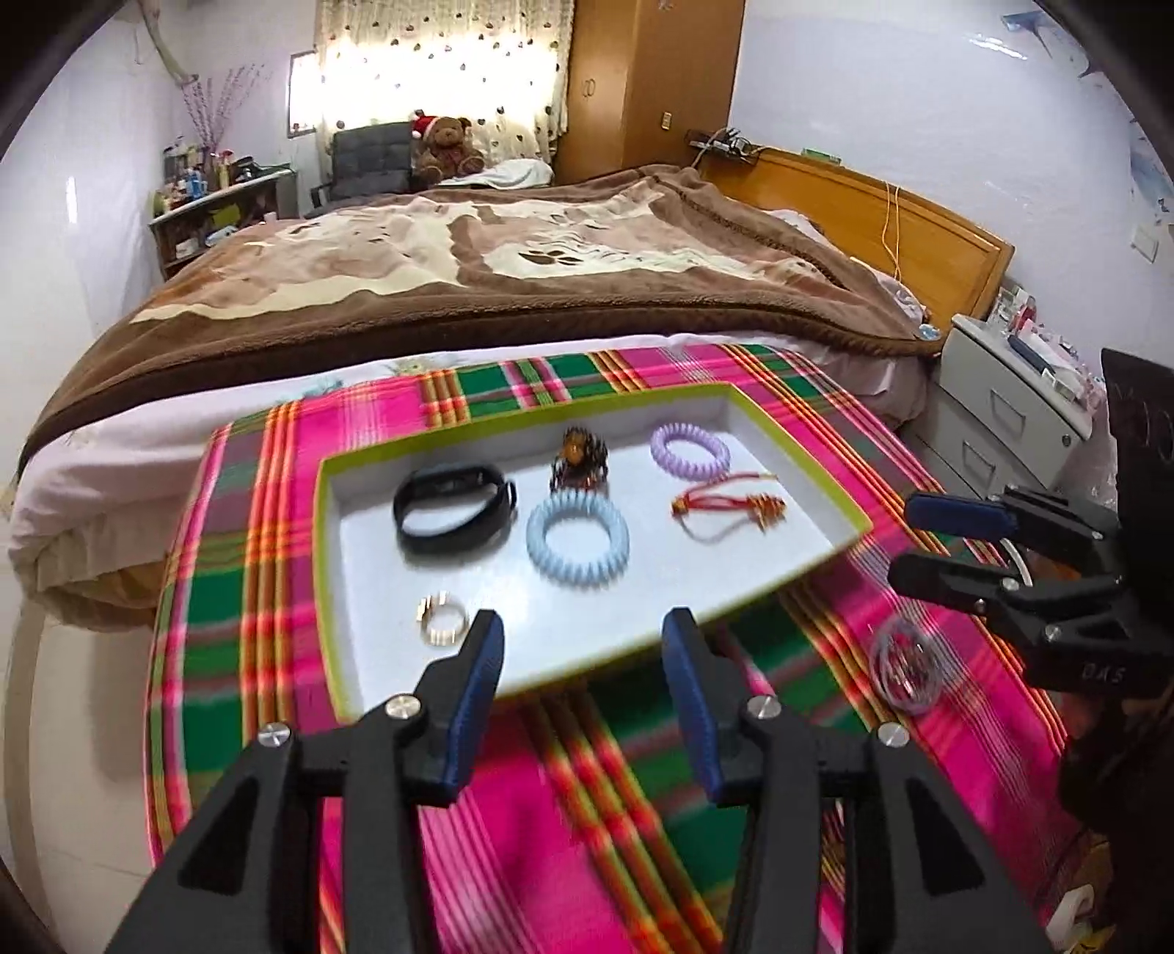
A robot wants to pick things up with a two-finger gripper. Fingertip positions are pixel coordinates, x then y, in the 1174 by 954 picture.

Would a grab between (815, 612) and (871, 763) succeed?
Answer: No

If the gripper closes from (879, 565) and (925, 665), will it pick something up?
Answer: No

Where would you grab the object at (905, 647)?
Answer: [[867, 614], [933, 729]]

